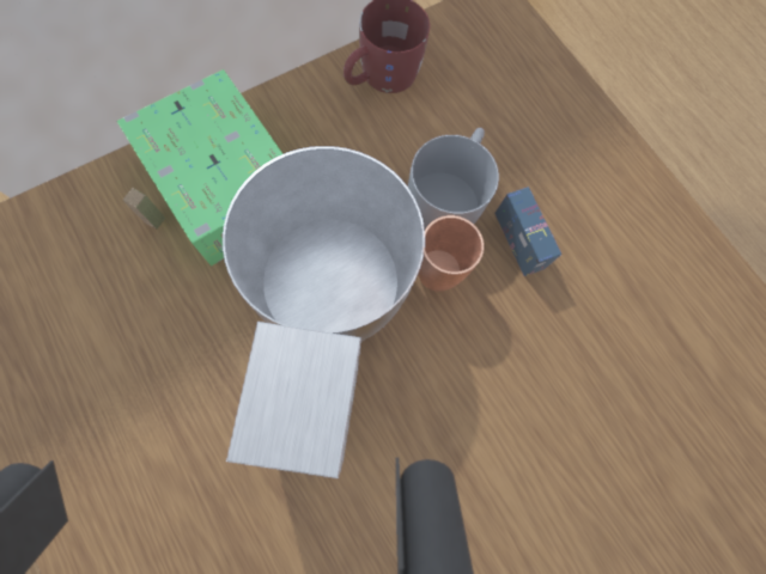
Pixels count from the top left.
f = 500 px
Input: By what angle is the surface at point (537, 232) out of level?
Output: 0°
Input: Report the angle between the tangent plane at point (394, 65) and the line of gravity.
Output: 2°
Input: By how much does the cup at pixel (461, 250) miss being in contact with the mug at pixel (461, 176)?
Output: 0.7 cm
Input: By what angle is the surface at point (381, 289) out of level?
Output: 0°
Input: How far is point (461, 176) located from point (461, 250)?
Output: 10.0 cm
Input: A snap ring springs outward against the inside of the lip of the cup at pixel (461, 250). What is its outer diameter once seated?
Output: 5.4 cm
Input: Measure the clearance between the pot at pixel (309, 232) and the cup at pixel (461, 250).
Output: 0.7 cm
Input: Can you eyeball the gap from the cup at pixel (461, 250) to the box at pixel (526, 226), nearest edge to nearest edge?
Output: 5.9 cm
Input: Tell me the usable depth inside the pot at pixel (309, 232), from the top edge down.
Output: 12.6 cm
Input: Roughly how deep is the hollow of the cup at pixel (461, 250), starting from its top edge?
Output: 7.4 cm
